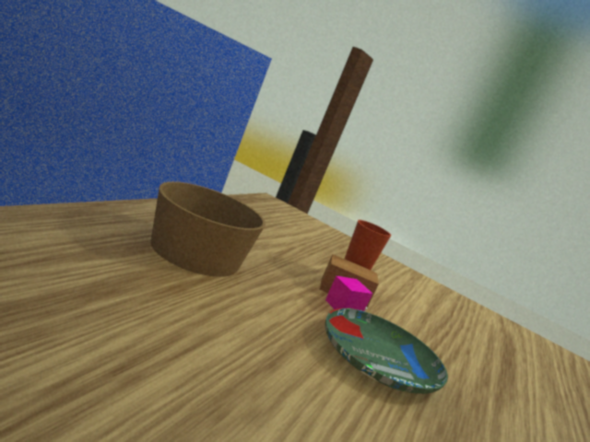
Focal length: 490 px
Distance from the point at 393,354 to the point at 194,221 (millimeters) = 330
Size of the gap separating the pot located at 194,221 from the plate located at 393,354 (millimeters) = 149
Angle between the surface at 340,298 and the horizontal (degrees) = 90
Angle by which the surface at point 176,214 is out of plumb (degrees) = 9
